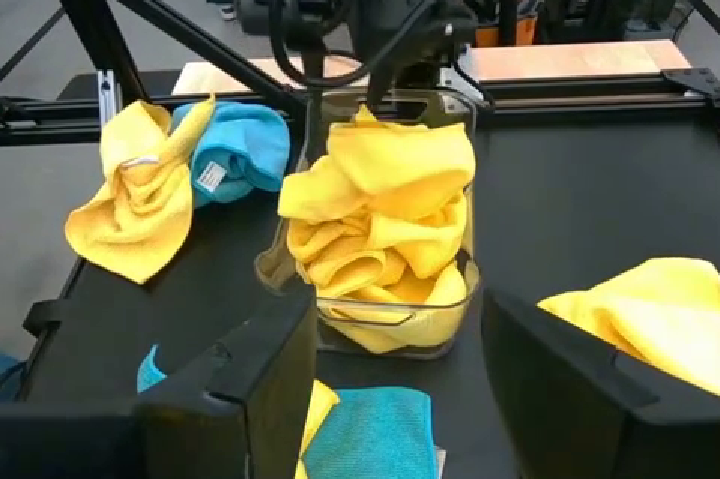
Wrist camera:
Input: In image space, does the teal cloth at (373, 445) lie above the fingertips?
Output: No.
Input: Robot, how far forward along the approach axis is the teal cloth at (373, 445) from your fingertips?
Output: It's 191 mm.
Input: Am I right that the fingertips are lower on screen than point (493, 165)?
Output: Yes.
